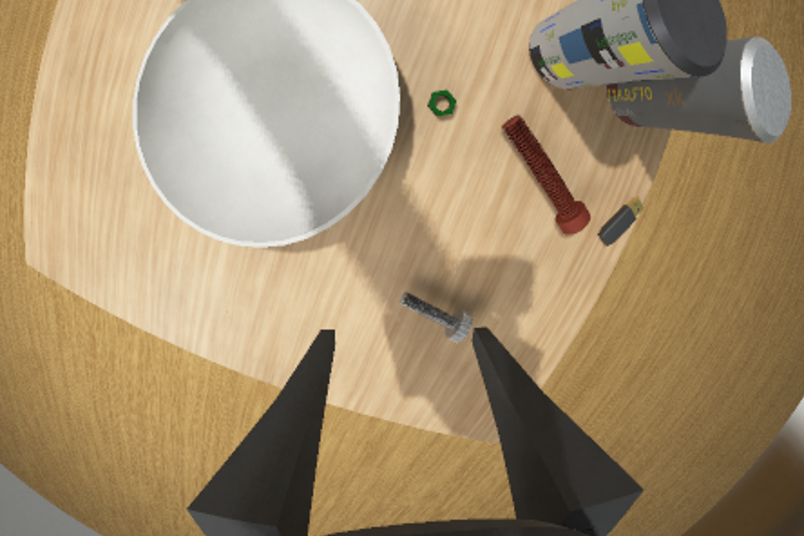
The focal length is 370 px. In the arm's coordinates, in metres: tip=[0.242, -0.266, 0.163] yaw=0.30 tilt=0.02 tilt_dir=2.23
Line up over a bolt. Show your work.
Bolt: pixel (453, 323)
Going straight down, the gripper lands at: (397, 260)
Error right in the picture ≈ 0.041 m
Error up in the picture ≈ -0.043 m
Picture right, in the arm's axes = (cos(yaw), sin(yaw)) = (cos(0.30), sin(0.30)) = (0.955, 0.296)
Picture up, in the arm's axes = (-sin(yaw), cos(yaw)) = (-0.296, 0.955)
Move = error right · picture right + error up · picture up = 0.041 · (0.955, 0.296) + (-0.043) · (-0.296, 0.955) = (0.052, -0.029) m
Goal = tip + move = (0.242, -0.266) + (0.052, -0.029) = (0.294, -0.295) m
Distance to move = √(0.052² + (-0.029)²) = 0.060 m
Lined up already (within 0.02 m)? 0.060 ≥ 0.02, so no
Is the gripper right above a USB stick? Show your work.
USB stick: pixel (620, 221)
Going straight down, the gripper lands at: (397, 260)
Error right in the picture ≈ 0.172 m
Error up in the picture ≈ 0.033 m
Picture right, in the arm's axes = (cos(yaw), sin(yaw)) = (cos(0.30), sin(0.30)) = (0.955, 0.296)
Picture up, in the arm's axes = (-sin(yaw), cos(yaw)) = (-0.296, 0.955)
Move = error right · picture right + error up · picture up = 0.172 · (0.955, 0.296) + 0.033 · (-0.296, 0.955) = (0.154, 0.082) m
Goal = tip + move = (0.242, -0.266) + (0.154, 0.082) = (0.396, -0.184) m
Distance to move = √(0.154² + 0.082²) = 0.174 m
Lined up (within 0.02 m)? 0.174 ≥ 0.02, so no
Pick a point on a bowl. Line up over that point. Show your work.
Bowl: pixel (267, 107)
Going straight down, the gripper lands at: (397, 260)
Error right in the picture ≈ -0.086 m
Error up in the picture ≈ 0.110 m
Picture right, in the arm's axes = (cos(yaw), sin(yaw)) = (cos(0.30), sin(0.30)) = (0.955, 0.296)
Picture up, in the arm's axes = (-sin(yaw), cos(yaw)) = (-0.296, 0.955)
Move = error right · picture right + error up · picture up = -0.086 · (0.955, 0.296) + 0.110 · (-0.296, 0.955) = (-0.115, 0.080) m
Goal = tip + move = (0.242, -0.266) + (-0.115, 0.080) = (0.127, -0.186) m
Distance to move = √((-0.115)² + 0.080²) = 0.140 m
Lined up already (within 0.02 m)? 0.140 ≥ 0.02, so no
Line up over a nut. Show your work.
Nut: pixel (449, 98)
Going straight down, the gripper lands at: (397, 260)
Error right in the picture ≈ 0.033 m
Error up in the picture ≈ 0.112 m
Picture right, in the arm's axes = (cos(yaw), sin(yaw)) = (cos(0.30), sin(0.30)) = (0.955, 0.296)
Picture up, in the arm's axes = (-sin(yaw), cos(yaw)) = (-0.296, 0.955)
Move = error right · picture right + error up · picture up = 0.033 · (0.955, 0.296) + 0.112 · (-0.296, 0.955) = (-0.002, 0.117) m
Goal = tip + move = (0.242, -0.266) + (-0.002, 0.117) = (0.240, -0.149) m
Distance to move = √((-0.002)² + 0.117²) = 0.117 m
Lined up already (within 0.02 m)? 0.117 ≥ 0.02, so no
